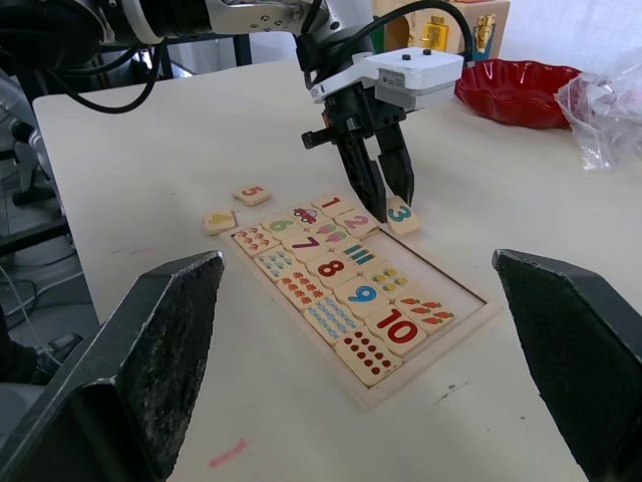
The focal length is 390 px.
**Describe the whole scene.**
A wooden puzzle with number and picture tiles lies on a white table, with a few loose tiles around it. A robot arm reaches in from the top with its black gripper at one of the tiles, while two dark gripper fingers frame the view at the left and right. A red dish with a wavy rim and a clear plastic bag sit toward the back right.

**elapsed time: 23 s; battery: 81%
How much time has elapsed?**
23 s

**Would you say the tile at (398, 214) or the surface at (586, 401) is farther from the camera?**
tile at (398, 214)

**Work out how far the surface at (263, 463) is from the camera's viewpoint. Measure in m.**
0.198

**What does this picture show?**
A robot arm's black gripper is at a tile marked with a 3 beside a number puzzle on a white table.

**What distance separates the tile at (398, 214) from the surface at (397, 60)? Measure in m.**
0.140

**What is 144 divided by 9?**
16

